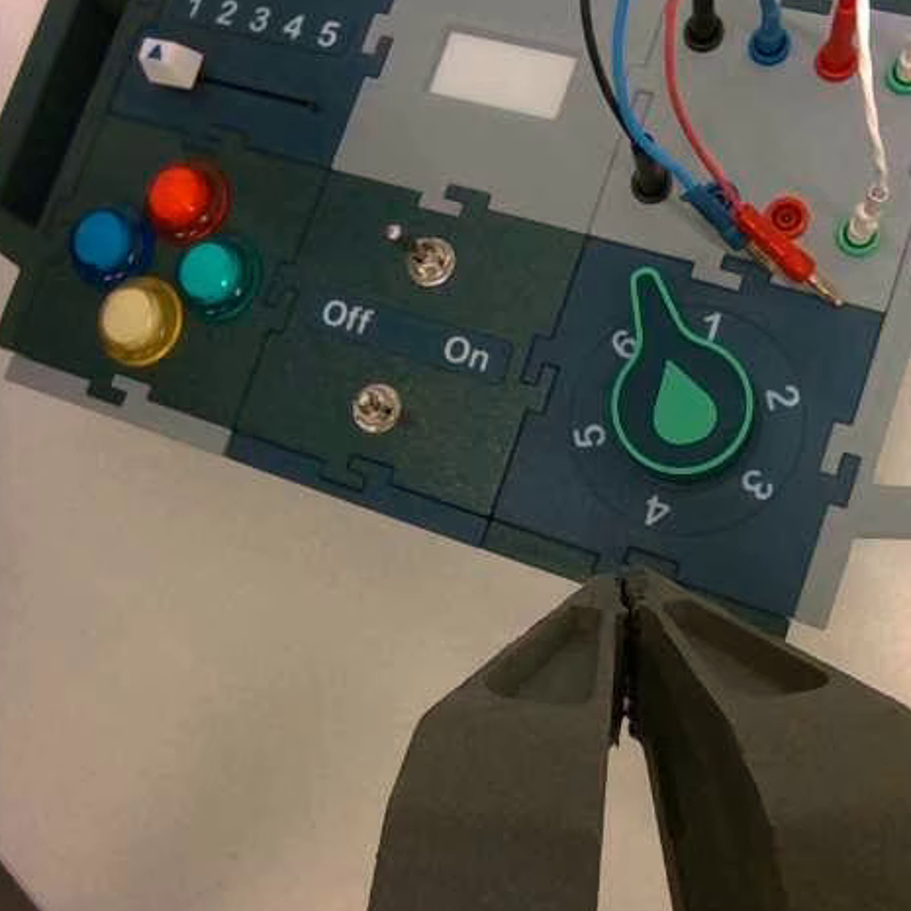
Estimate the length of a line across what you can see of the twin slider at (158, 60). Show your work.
Real span: about 2.2 cm
Opposite edges: (137, 53), (198, 74)
Span in pixels = sqrt((198 - 137)^2 + (74 - 53)^2) = 65 px
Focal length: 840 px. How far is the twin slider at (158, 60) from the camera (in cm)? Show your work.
Distance from the camera = focal length * real span / span in pixels = 840 * 2.2 / 65 = 28.4 cm
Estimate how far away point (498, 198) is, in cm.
28.7
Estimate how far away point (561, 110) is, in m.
0.287
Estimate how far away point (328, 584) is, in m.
0.369
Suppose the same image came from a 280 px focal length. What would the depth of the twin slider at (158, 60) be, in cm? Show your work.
Distance from the camera = focal length * real span / span in pixels = 280 * 2.2 / 65 = 9.5 cm
